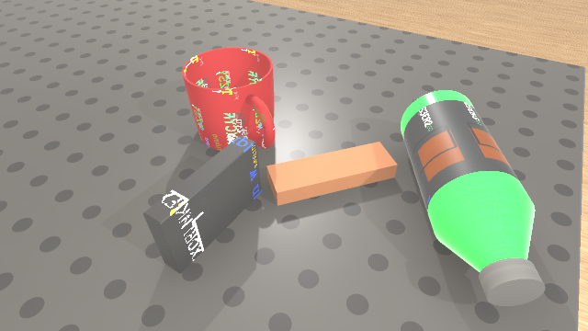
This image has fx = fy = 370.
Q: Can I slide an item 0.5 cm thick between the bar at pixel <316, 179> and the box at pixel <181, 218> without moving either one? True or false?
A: True
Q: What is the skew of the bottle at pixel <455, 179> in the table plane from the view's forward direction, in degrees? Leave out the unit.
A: 2
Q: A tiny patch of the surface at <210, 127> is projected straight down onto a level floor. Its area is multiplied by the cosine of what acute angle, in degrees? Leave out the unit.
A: 87
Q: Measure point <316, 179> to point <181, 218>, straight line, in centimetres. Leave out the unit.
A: 11.3
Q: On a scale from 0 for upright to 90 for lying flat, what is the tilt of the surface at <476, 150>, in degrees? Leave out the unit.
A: 88
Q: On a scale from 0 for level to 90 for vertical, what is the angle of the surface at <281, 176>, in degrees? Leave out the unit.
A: 0
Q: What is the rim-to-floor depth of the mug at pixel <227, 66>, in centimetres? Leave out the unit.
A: 5.9
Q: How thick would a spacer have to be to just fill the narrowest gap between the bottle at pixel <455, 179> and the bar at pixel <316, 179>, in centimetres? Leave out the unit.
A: 1.1
